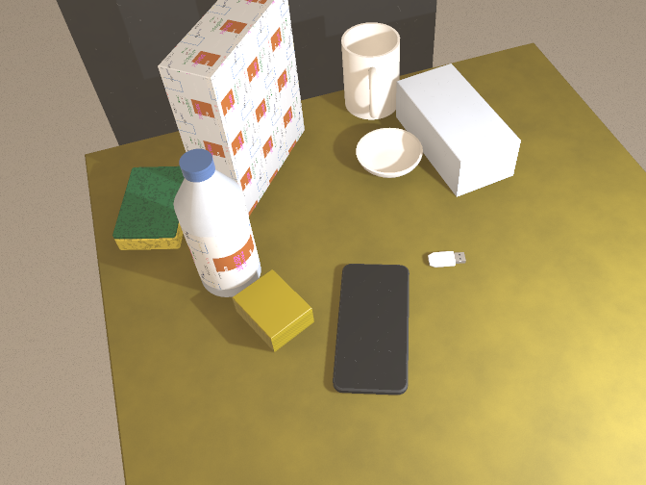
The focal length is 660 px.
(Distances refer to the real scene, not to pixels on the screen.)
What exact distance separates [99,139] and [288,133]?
1.37 metres

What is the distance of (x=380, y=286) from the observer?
0.70 m

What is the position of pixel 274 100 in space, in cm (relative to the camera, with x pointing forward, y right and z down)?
(76.1, -5.5, -16.3)

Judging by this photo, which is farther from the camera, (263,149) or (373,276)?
(263,149)

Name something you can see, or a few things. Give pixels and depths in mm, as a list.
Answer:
- mug (370, 69): 804 mm
- box (457, 129): 766 mm
- block (273, 310): 668 mm
- sponge (150, 210): 766 mm

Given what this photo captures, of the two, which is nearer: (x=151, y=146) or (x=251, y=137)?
(x=251, y=137)

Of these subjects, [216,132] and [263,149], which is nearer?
[216,132]

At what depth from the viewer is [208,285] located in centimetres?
71.0

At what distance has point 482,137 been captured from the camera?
0.76 meters

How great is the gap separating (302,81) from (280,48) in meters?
0.61

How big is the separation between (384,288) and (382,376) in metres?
0.10

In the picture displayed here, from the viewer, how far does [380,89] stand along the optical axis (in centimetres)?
83.7

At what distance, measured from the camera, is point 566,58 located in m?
2.12

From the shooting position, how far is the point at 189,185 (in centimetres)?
61.0

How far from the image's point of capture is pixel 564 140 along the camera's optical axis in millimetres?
825

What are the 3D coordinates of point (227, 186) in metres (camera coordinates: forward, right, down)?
(0.625, -0.090, -0.053)

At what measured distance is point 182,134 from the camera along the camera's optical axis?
705 millimetres

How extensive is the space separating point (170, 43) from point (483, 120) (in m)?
0.66
